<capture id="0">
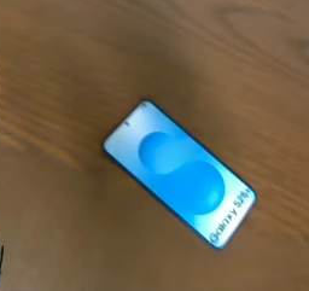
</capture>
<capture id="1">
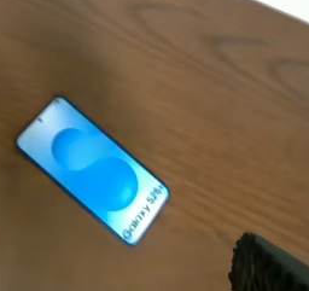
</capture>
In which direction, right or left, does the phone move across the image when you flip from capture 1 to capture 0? right
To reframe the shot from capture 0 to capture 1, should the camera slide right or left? right
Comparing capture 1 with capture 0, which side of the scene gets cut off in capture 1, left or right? left
